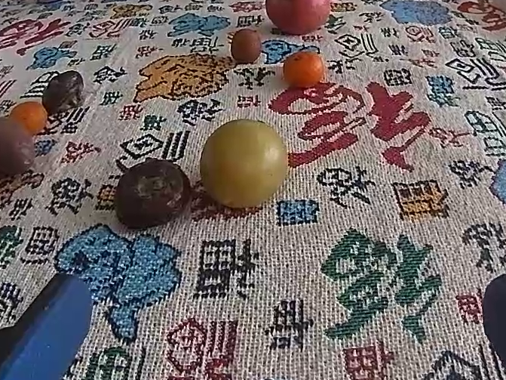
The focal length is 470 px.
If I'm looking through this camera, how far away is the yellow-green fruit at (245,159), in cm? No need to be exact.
Approximately 25 centimetres
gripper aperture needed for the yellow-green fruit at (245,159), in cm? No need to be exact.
Approximately 5 centimetres
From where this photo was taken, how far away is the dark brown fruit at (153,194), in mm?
Approximately 250 millimetres
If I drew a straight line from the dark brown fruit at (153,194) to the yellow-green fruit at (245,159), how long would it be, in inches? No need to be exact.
Approximately 2 inches
